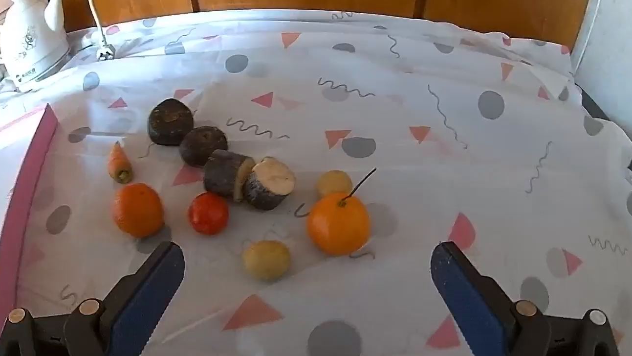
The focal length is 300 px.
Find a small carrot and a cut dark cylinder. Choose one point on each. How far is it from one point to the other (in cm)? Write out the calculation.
Small carrot: pixel (119, 166), depth: about 22.2 cm
Cut dark cylinder: pixel (228, 171), depth: about 20.7 cm
Offset in the image plane: about 10.6 cm
Depth offset = 22.2 - 20.7 = 1.5 cm
Total distance = sqrt(offset in the image plane^2 + depth offset^2) = sqrt(10.6^2 + 1.5^2) = 10.7 cm
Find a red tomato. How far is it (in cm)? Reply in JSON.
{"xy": [208, 210], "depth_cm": 19.2}
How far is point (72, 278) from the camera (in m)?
0.159
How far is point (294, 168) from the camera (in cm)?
25.0
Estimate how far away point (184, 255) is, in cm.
18.7
